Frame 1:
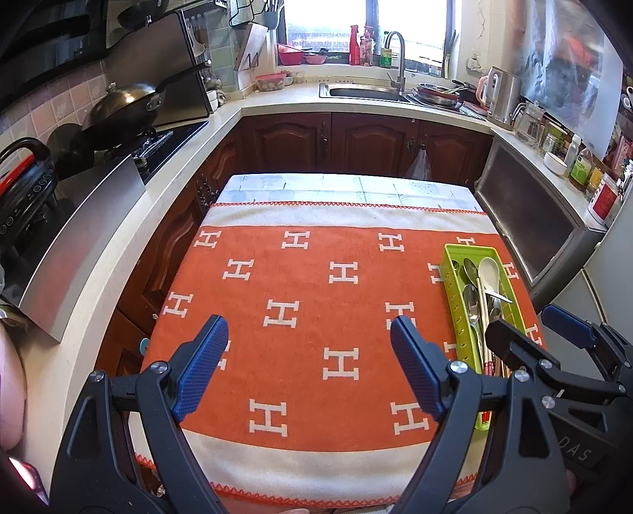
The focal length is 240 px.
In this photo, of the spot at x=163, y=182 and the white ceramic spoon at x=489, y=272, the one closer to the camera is the white ceramic spoon at x=489, y=272.
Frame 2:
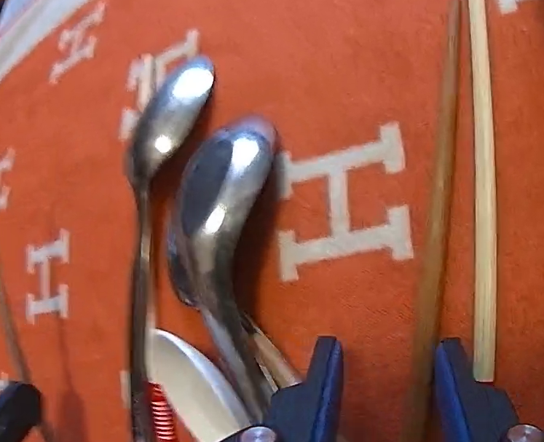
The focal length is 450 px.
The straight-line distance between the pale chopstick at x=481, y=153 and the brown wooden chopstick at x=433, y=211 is 0.9 inches.
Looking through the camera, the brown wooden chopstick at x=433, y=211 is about 5.0 inches away.
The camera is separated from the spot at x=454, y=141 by 5.1 inches.
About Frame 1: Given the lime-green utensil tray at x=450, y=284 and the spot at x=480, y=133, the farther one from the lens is the spot at x=480, y=133.
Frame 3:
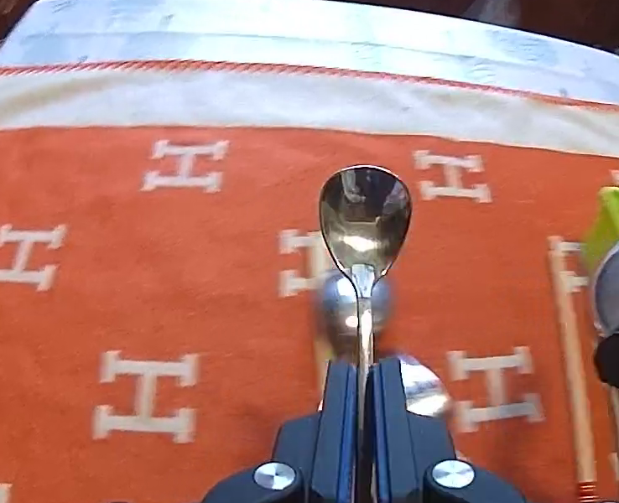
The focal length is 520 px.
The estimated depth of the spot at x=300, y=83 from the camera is 14.9 inches.
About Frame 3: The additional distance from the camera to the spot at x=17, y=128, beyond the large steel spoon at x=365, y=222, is 7.1 inches.
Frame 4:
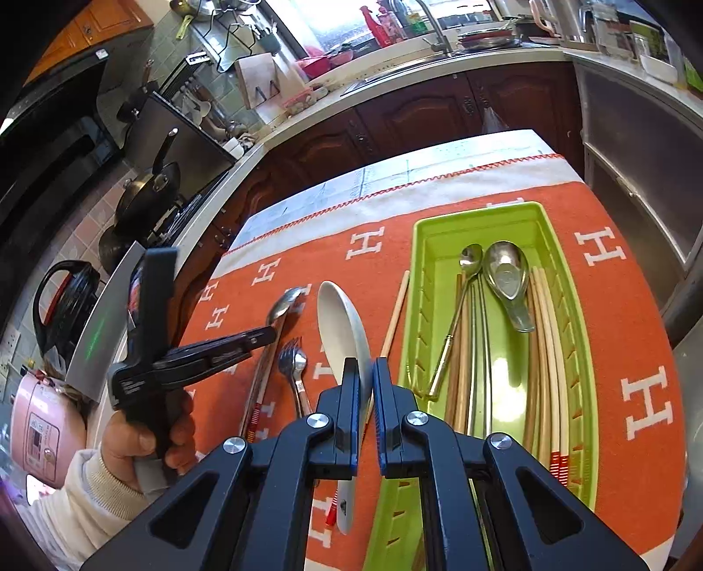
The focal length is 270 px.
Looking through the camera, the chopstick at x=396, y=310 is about 9.6 inches away.
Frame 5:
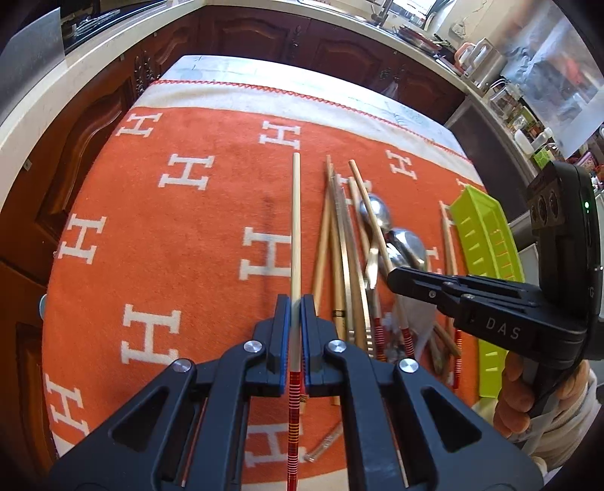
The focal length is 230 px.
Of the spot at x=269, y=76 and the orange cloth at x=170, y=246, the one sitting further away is the spot at x=269, y=76.
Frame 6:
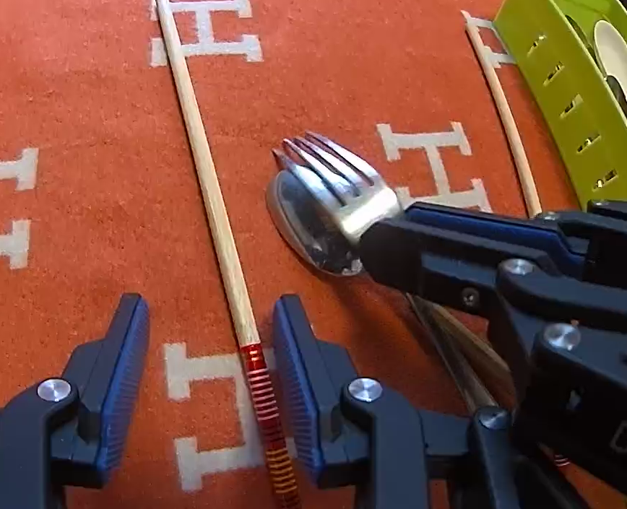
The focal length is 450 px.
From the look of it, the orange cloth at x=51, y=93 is 5.4 inches from the camera.
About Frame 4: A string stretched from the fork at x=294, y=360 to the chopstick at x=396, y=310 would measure 4.3 inches.
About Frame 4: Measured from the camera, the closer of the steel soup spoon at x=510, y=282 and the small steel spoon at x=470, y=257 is the steel soup spoon.
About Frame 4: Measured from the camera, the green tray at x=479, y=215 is 8.4 inches away.
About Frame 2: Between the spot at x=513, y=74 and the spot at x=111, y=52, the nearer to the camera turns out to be the spot at x=513, y=74.
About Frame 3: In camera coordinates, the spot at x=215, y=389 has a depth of 9.3 inches.
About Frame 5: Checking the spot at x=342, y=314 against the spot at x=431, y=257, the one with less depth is the spot at x=342, y=314.
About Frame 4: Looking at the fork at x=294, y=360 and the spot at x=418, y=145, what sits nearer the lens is the fork at x=294, y=360.
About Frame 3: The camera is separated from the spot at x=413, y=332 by 10.4 inches.
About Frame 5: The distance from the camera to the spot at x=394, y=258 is 8.1 inches.
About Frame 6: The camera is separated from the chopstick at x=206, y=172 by 5.6 inches.
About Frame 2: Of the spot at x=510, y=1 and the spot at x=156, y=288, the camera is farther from the spot at x=156, y=288.
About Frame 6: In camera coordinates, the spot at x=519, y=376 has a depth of 3.0 inches.
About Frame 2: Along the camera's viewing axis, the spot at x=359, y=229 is 5.5 inches out.
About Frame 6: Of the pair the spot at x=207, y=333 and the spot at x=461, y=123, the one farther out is the spot at x=461, y=123.
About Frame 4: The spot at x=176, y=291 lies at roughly 19.6 inches from the camera.
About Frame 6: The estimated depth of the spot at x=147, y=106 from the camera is 5.8 inches.
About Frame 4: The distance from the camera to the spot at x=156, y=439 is 5.5 inches.
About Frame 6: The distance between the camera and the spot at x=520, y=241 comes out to 4.6 inches.
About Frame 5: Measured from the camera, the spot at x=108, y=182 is 6.5 inches away.
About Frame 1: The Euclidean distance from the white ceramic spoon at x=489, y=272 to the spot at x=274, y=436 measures 16.7 inches.
